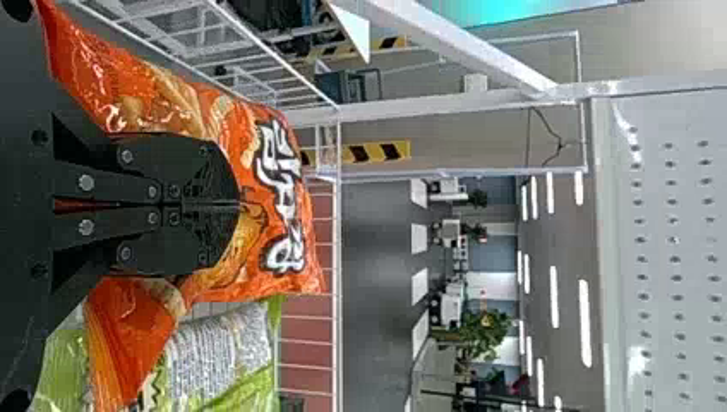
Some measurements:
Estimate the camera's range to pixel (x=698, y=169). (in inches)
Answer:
12.5 in from the camera.
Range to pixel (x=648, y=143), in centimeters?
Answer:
32.9 cm.
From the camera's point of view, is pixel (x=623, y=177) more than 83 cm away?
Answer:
No
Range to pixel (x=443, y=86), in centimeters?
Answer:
Depth: 200.4 cm.
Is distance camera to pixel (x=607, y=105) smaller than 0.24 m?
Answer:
No
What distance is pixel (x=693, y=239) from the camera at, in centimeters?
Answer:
About 31.7 cm from the camera.
